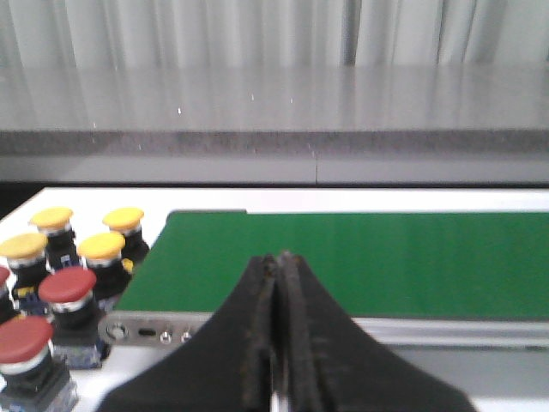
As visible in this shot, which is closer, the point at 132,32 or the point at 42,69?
the point at 132,32

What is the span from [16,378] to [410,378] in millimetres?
275

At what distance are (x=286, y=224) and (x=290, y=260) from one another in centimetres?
28.3

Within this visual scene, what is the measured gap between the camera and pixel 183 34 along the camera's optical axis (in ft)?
3.293

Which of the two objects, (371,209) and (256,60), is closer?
(371,209)

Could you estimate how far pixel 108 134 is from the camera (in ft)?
1.982

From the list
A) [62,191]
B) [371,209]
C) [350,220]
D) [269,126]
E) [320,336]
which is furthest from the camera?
[62,191]

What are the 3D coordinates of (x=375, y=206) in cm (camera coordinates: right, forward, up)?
(13.5, 56.9, -2.6)

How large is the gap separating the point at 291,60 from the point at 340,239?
0.729m

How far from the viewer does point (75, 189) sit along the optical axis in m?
0.647

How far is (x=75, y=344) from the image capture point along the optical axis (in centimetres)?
31.8

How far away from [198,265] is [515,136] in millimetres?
462

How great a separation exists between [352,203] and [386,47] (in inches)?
22.21

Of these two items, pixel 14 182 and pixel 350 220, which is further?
pixel 14 182

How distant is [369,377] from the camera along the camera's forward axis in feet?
0.203

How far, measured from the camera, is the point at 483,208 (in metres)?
0.558

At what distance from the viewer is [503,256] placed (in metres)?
0.337

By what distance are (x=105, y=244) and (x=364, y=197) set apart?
359 mm

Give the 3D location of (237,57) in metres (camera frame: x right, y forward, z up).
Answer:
(-0.092, 1.014, 0.312)

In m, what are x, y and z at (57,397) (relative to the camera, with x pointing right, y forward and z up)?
(-0.144, 0.280, -0.139)

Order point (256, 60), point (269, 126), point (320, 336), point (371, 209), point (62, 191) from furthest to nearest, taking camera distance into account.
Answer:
point (256, 60)
point (62, 191)
point (269, 126)
point (371, 209)
point (320, 336)

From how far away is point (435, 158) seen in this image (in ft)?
1.939

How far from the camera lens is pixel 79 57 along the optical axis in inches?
41.62
